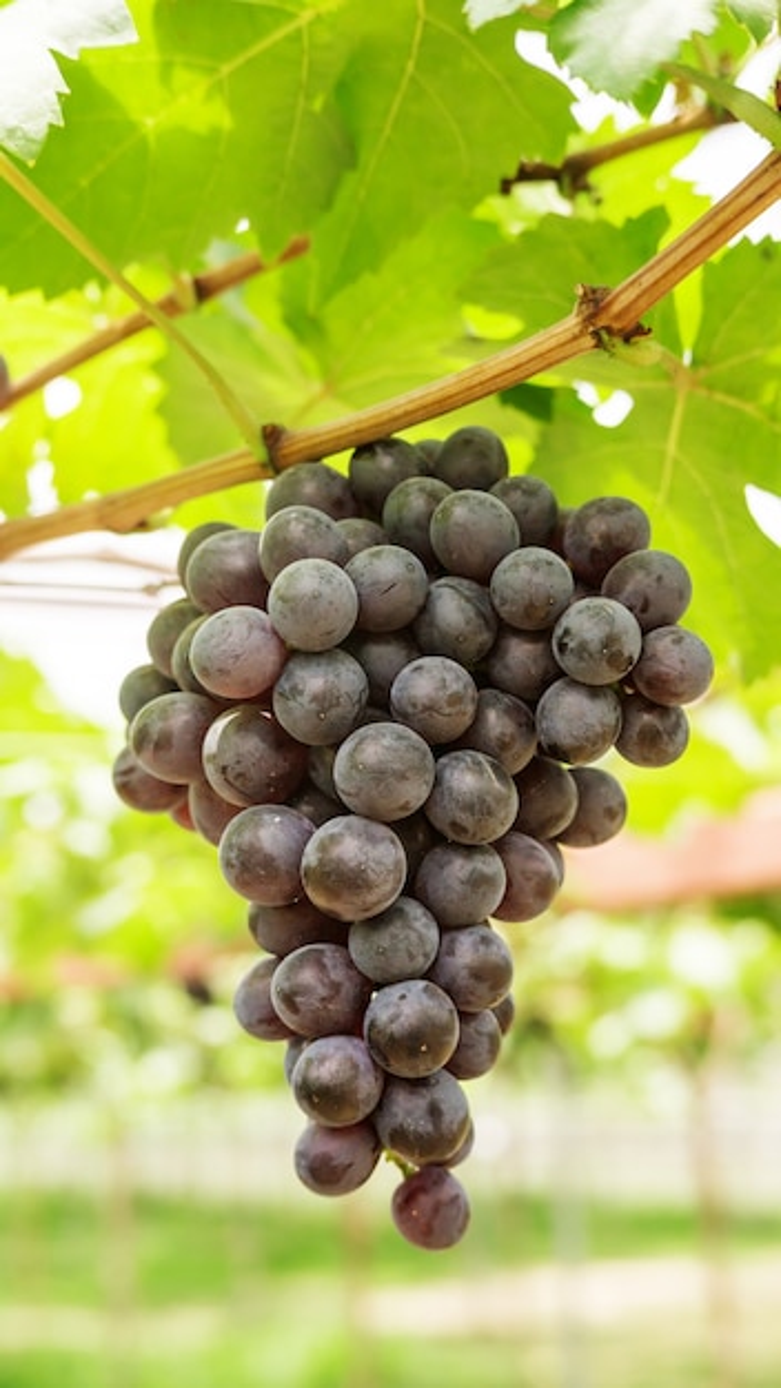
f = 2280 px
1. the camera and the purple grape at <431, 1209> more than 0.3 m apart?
yep
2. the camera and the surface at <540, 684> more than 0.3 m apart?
yep
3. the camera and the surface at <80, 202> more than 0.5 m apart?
yep
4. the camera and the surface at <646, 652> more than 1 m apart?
nope
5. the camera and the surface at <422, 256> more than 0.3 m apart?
yep
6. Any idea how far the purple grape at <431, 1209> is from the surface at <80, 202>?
I'd say 12.7 in.
